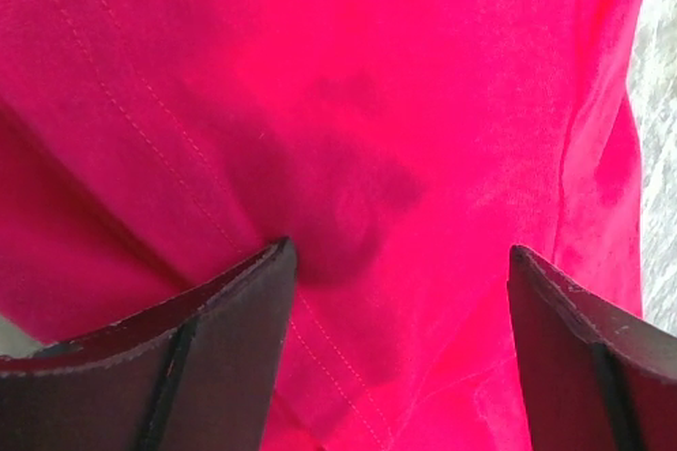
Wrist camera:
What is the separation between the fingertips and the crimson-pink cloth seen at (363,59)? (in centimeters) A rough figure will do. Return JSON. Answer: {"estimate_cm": 5}
